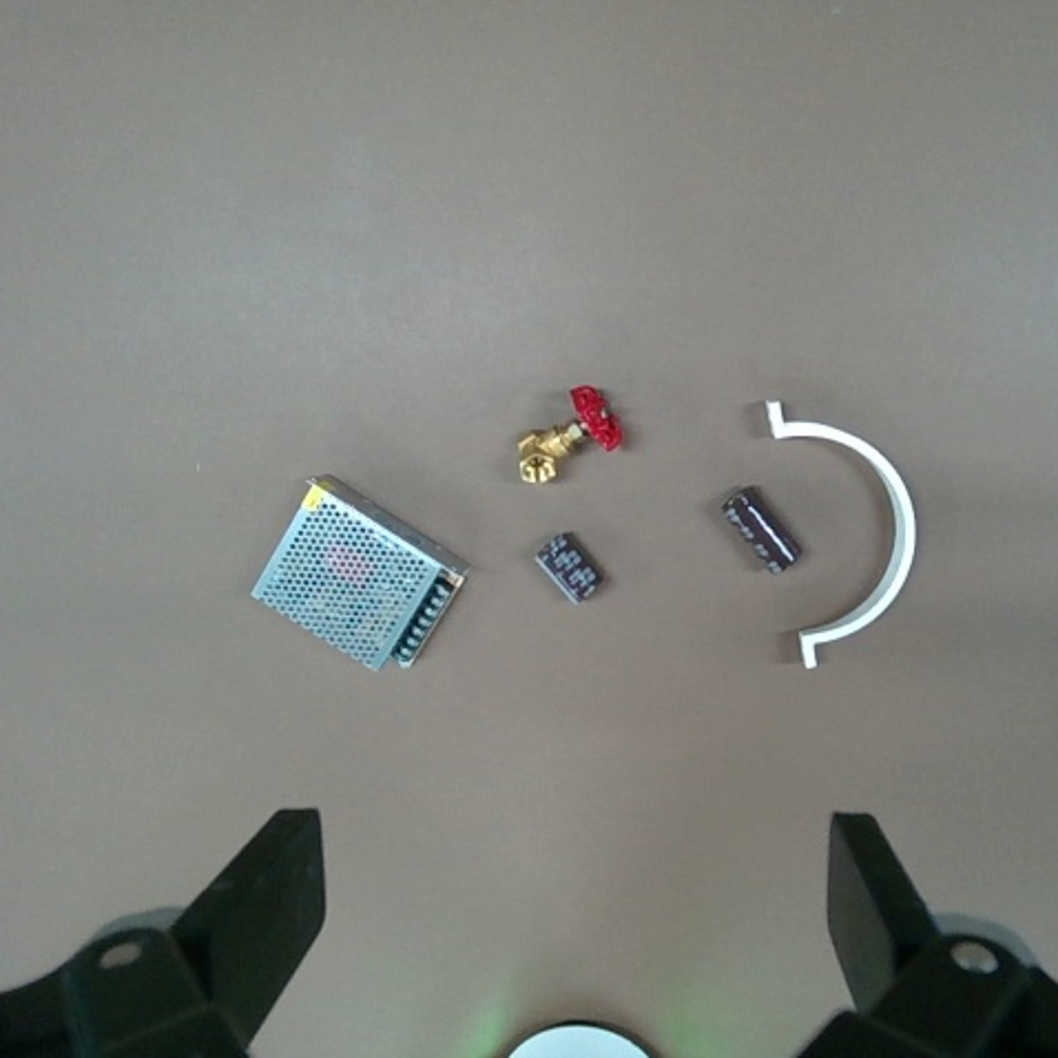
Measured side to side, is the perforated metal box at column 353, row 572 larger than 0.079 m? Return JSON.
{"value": true}
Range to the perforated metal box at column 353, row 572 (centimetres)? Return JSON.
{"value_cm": 62.6}
